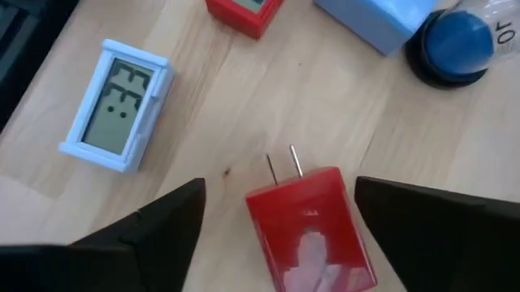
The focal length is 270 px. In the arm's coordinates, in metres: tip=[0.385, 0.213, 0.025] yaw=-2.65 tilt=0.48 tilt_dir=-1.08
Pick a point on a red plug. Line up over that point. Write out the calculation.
Red plug: pixel (311, 229)
Going straight down, the gripper lands at: (282, 188)
Error right in the image ≈ 0.013 m
Error up in the image ≈ -0.017 m
Image right, in the arm's axes = (cos(yaw), sin(yaw)) = (cos(-2.65), sin(-2.65)) = (-0.882, -0.472)
Image up, in the arm's axes = (-sin(yaw), cos(yaw)) = (0.472, -0.882)
Move = error right · image right + error up · image up = 0.013 · (-0.882, -0.472) + (-0.017) · (0.472, -0.882) = (-0.019, 0.009) m
New position = tip + move = (0.385, 0.213) + (-0.019, 0.009) = (0.366, 0.222) m
Distance to move = √((-0.019)² + 0.009²) = 0.021 m
Lined up to begin with (within 0.02 m)? 0.021 ≥ 0.02, so no
